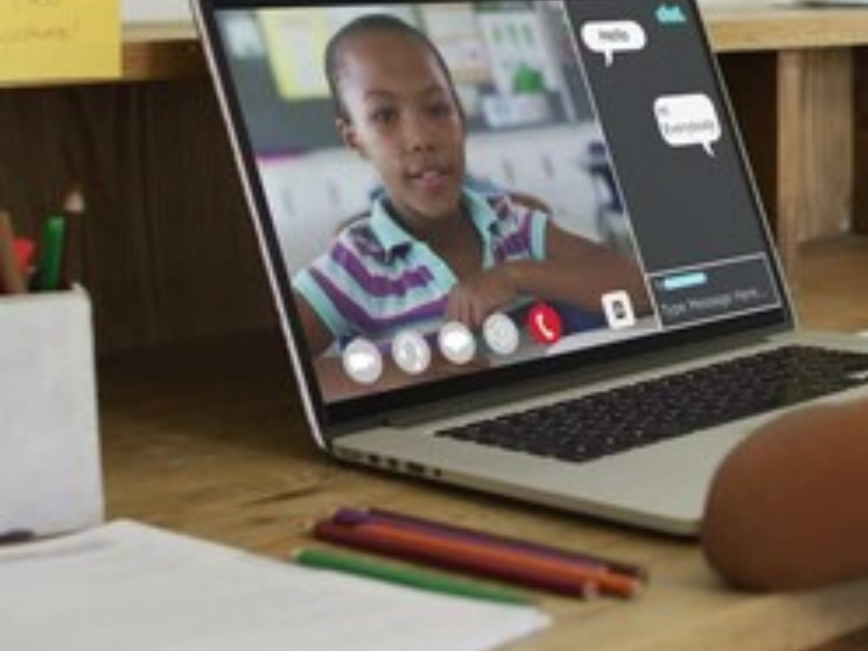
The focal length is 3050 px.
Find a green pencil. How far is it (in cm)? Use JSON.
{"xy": [411, 575], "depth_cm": 135.1}
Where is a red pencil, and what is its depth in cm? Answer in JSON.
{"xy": [477, 558], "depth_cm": 137.2}
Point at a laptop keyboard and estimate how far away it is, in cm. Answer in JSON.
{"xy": [680, 404], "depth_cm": 164.6}
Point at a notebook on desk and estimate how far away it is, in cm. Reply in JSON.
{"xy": [516, 232], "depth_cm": 174.3}
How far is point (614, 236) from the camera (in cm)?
180.4
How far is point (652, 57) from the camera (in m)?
1.879
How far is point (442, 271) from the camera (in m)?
1.683
